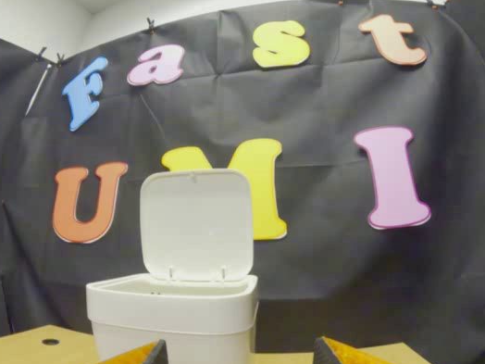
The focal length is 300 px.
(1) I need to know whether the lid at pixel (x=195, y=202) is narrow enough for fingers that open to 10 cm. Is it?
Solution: No.
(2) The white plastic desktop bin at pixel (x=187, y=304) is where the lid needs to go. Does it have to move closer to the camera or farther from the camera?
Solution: closer
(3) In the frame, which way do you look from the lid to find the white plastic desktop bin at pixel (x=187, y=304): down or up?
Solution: down
